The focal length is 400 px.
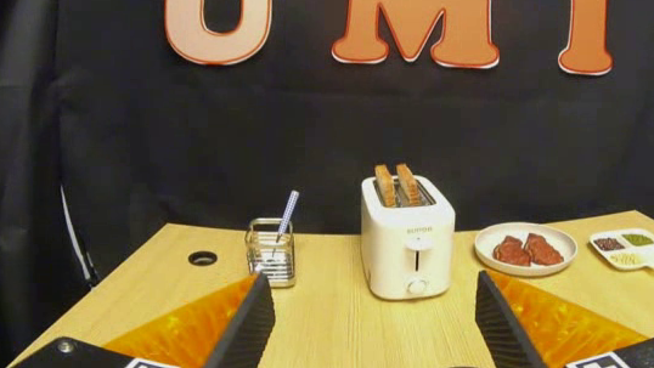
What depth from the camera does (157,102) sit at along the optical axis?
743mm

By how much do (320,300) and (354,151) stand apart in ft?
1.148

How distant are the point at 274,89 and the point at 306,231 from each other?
33.2 cm

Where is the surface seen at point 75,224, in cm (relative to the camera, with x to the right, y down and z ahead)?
(-60.0, 13.9, 81.9)

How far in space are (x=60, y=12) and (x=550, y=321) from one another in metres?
0.998

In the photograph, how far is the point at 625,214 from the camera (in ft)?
2.436

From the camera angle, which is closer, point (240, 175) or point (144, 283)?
point (144, 283)

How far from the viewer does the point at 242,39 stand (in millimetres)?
694

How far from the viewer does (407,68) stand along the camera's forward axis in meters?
0.703

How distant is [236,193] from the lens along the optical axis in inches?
31.41

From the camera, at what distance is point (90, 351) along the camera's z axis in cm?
8.1

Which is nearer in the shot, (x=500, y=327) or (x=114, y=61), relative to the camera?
(x=500, y=327)

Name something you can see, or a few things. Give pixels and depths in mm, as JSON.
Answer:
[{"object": "table", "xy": [340, 354], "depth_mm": 428}]

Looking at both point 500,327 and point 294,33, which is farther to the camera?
point 294,33

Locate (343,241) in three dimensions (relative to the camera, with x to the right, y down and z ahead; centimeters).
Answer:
(2.7, 11.6, 69.7)

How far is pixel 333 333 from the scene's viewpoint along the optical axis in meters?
0.463

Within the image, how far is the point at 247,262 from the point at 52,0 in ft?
2.488

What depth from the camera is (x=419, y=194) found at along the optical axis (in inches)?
22.03
